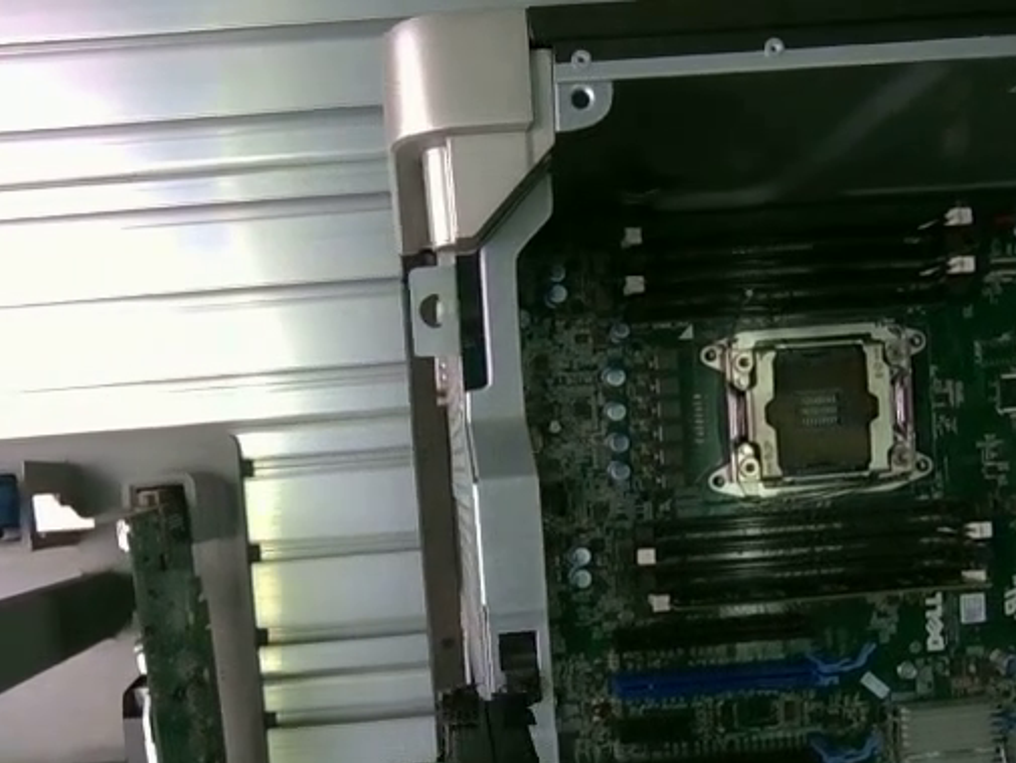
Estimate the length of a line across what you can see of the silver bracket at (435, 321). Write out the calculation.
Actual size ≈ 2.4 cm
Edge pixels: (431, 267), (438, 357)
Apparent size = √((438 - 431)² + (357 - 267)²) = 90 px
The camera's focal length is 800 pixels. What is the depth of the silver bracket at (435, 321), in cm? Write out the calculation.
Depth = focal length × actual size / apparent size = 800 × 2.4 / 90 = 21.3 cm
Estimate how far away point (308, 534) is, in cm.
36.9
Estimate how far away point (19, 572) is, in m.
0.362
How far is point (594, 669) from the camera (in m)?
0.354
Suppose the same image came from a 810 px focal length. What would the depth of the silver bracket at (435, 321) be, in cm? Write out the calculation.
Depth = focal length × actual size / apparent size = 810 × 2.4 / 90 = 21.6 cm
